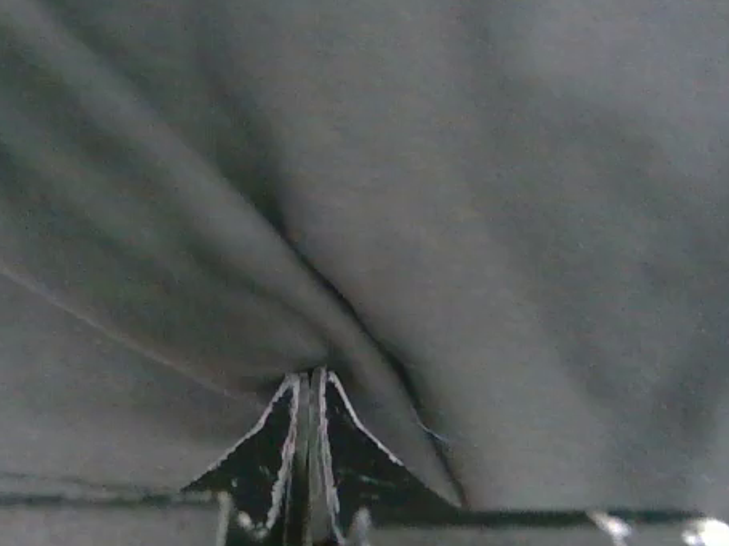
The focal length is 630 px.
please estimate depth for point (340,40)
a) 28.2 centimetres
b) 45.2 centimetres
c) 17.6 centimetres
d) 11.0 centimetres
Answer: d)
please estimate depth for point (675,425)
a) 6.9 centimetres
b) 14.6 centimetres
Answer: b)
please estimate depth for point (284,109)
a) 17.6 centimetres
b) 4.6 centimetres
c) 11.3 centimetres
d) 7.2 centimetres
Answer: c)
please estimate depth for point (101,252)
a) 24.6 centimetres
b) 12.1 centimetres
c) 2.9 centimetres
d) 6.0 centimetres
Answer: b)
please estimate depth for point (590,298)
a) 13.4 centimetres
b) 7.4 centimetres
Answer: a)
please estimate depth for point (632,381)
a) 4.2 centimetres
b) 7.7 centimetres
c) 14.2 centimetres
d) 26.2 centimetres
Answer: c)
